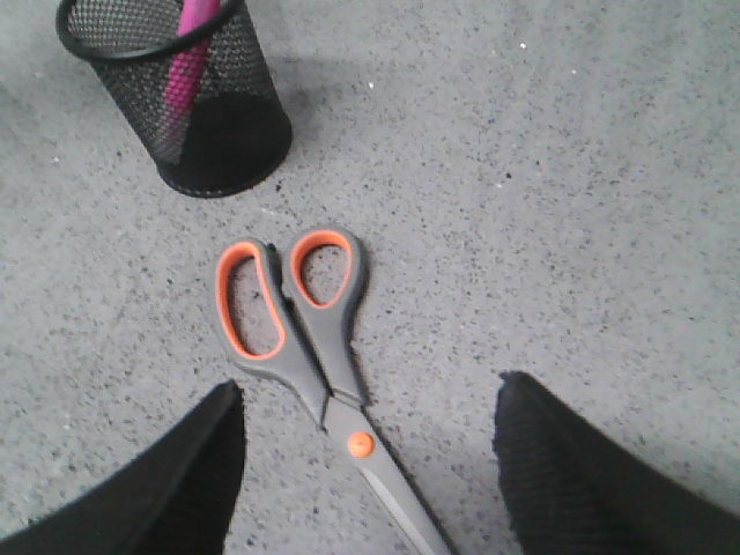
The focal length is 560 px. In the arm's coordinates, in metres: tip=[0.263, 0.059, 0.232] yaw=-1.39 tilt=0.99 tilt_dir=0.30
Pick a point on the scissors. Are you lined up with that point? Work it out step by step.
Scissors: at (309, 359)
Where the gripper would land if it went straight down: (434, 529)
Error right in the picture ~ -0.047 m
Error up in the picture ~ 0.070 m
Picture right, in the arm's axes = (cos(yaw), sin(yaw)) = (cos(-1.39), sin(-1.39)) = (0.180, -0.984)
Picture up, in the arm's axes = (-sin(yaw), cos(yaw)) = (0.984, 0.180)
Move = error right * picture right + error up * picture up = -0.047 * (0.180, -0.984) + 0.070 * (0.984, 0.180) = (0.060, 0.059) m
New position = tip + move = (0.263, 0.059) + (0.060, 0.059) = (0.323, 0.118) m
Distance to move = sqrt(0.060**2 + 0.059**2) = 0.084 m
Lined up (within 0.02 m)? 0.084 >= 0.02, so no
